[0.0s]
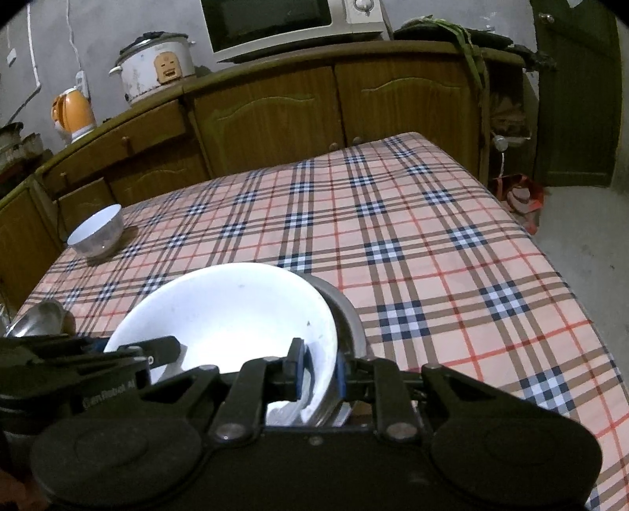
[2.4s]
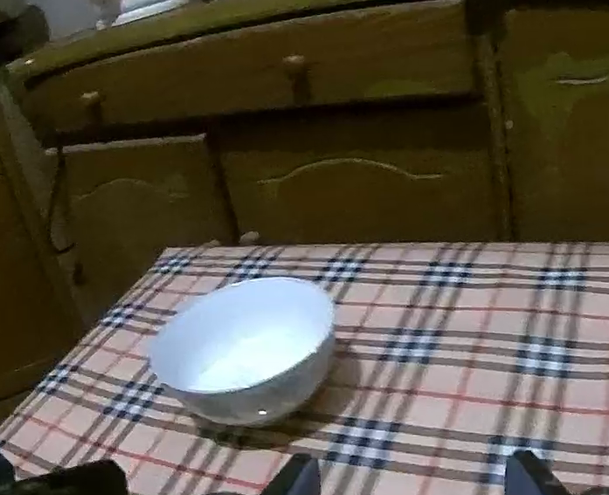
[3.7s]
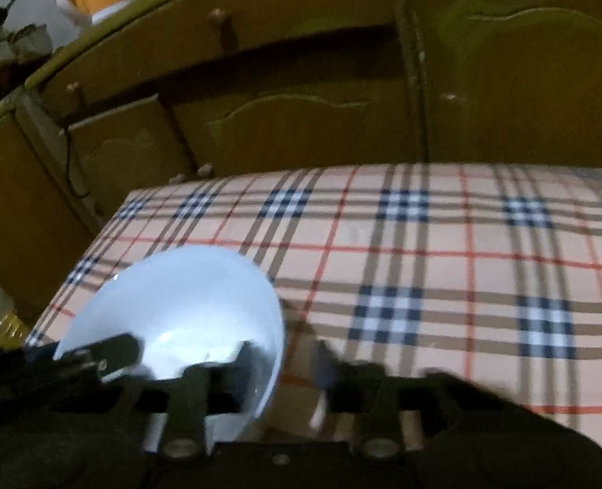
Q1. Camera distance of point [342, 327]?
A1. Seen from the camera, point [342, 327] lies at a depth of 0.198 meters.

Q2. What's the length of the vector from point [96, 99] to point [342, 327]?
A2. Between point [96, 99] and point [342, 327], the distance is 0.600 meters.

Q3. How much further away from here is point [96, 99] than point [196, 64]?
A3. The extra depth of point [96, 99] over point [196, 64] is 0.103 meters.

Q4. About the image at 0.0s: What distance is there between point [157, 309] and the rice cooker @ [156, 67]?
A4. The vector from point [157, 309] to the rice cooker @ [156, 67] has a length of 0.936 meters.

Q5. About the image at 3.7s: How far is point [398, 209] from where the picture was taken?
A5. The z-distance from the camera to point [398, 209] is 0.258 meters.

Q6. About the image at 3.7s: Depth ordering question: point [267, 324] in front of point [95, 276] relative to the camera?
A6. yep

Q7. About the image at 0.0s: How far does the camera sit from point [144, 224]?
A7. The camera's distance to point [144, 224] comes out to 0.519 meters.

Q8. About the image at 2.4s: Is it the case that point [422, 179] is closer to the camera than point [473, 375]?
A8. nope

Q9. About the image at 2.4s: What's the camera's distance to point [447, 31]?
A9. The z-distance from the camera to point [447, 31] is 0.630 meters.

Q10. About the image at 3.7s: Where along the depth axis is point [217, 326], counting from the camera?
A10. The camera sees point [217, 326] at a depth of 0.175 meters.

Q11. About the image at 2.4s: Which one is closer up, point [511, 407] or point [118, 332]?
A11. Comparing how far point [511, 407] and point [118, 332] are from the camera, the nearer is point [511, 407].

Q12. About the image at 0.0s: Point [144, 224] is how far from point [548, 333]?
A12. The distance from point [548, 333] to point [144, 224] is 0.660 meters.

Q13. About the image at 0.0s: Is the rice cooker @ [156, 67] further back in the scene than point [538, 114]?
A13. nope

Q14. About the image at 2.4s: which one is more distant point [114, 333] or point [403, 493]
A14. Of point [114, 333] and point [403, 493], the camera is farther from point [114, 333].

